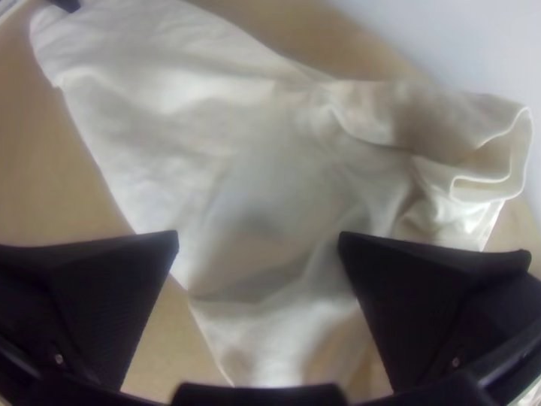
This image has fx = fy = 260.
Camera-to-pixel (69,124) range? It's about 17.6 centimeters away.
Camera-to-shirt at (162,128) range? It's about 15.6 centimeters away.
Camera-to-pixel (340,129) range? It's about 16.3 centimeters away.
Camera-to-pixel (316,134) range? It's about 16.3 centimeters away.
